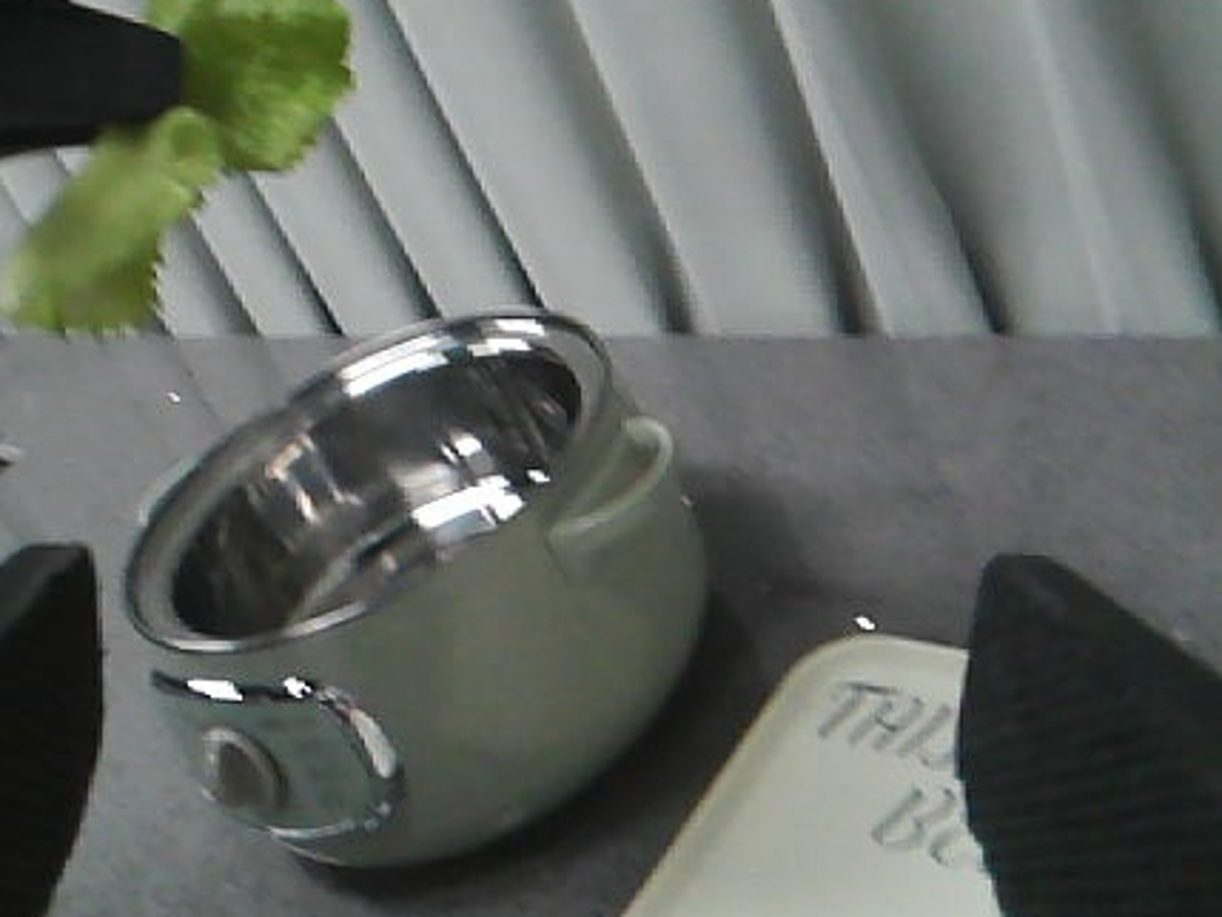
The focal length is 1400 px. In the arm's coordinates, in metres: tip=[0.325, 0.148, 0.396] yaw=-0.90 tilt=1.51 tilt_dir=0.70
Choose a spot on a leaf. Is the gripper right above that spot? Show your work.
Leaf: pixel (84, 266)
Going straight down, the gripper lands: below the image
Offset right in the image ~ -0.132 m
Offset up in the image ~ 0.239 m
Image right, in the arm's axes = (cos(yaw), sin(yaw)) = (cos(-0.90), sin(-0.90)) = (0.622, -0.783)
Image up, in the arm's axes = (-sin(yaw), cos(yaw)) = (0.783, 0.622)
Move = offset right * image right + offset up * image up = -0.132 * (0.622, -0.783) + 0.239 * (0.783, 0.622) = (0.105, 0.252) m
New position = tip + move = (0.325, 0.148) + (0.105, 0.252) = (0.430, 0.400) m
Length of the move = sqrt(0.105**2 + 0.252**2) = 0.273 m
Lined up (within 0.02 m)? 0.273 >= 0.02, so no
